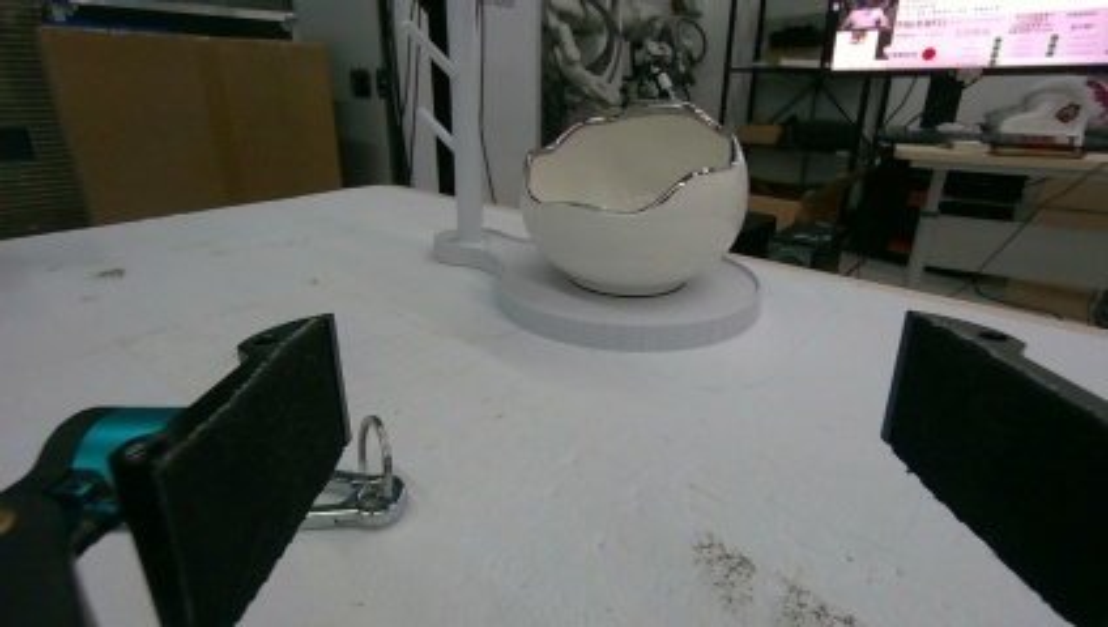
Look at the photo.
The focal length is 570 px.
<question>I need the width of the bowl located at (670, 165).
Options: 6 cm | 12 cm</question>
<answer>12 cm</answer>
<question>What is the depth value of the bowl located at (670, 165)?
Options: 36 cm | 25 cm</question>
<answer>36 cm</answer>
